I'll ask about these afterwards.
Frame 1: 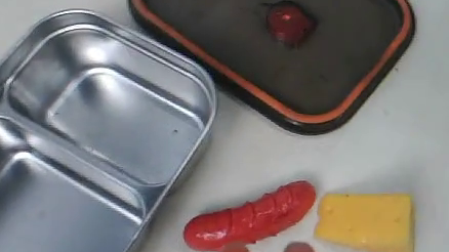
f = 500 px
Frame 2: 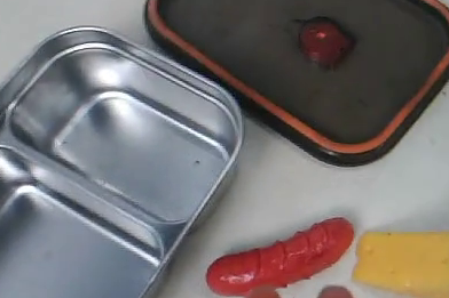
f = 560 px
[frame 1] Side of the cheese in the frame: right.
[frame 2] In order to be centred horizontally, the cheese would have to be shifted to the left.
